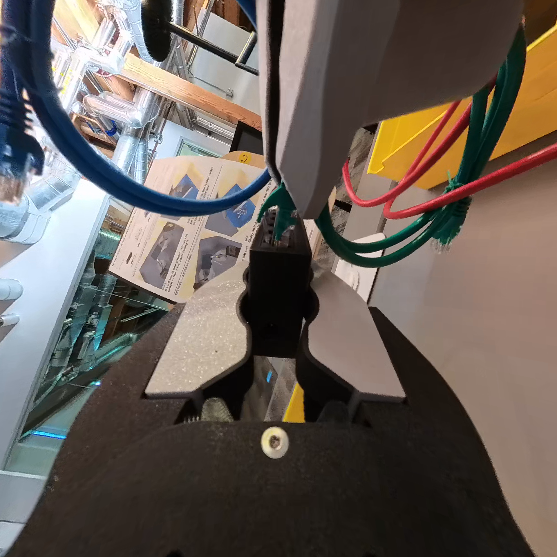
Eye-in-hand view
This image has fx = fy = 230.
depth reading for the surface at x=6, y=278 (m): 2.2
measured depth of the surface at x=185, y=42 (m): 3.9
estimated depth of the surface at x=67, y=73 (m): 2.2
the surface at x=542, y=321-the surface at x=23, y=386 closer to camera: surface at x=542, y=321
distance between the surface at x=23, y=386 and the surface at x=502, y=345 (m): 3.5
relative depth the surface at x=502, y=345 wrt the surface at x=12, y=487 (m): -1.9
